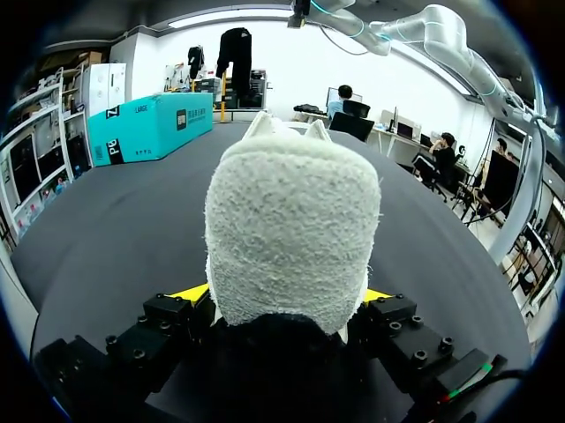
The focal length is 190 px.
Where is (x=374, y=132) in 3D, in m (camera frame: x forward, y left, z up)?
(2.652, -1.588, 1.418)

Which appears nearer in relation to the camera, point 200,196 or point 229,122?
point 200,196

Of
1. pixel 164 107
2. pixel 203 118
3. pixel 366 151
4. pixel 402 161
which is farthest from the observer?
pixel 402 161

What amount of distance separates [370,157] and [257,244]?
590 mm

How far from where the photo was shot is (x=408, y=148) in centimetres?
298.4

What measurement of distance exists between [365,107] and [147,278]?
2024 millimetres

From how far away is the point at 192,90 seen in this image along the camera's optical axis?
2075 mm

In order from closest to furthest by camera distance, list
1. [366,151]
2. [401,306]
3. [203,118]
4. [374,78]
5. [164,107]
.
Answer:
[401,306] < [164,107] < [203,118] < [366,151] < [374,78]

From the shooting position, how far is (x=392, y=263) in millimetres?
166

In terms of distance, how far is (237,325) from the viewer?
2.56 inches

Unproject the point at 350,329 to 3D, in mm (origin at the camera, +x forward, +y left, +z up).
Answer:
(76, -34, -57)

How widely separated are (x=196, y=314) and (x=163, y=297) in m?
0.017

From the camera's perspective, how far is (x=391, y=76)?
2262 millimetres

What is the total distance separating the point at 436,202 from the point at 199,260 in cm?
46.9

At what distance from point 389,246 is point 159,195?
0.314 meters

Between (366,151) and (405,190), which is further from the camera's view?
(366,151)

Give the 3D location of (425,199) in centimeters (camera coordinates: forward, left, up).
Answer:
(31.9, -31.9, 3.6)

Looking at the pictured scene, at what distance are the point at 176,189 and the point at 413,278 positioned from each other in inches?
12.90

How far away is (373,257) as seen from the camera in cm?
17.2

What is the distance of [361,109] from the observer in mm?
1526

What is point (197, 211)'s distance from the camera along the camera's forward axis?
208mm

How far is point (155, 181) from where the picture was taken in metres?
0.264

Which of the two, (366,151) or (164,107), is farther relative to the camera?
(366,151)
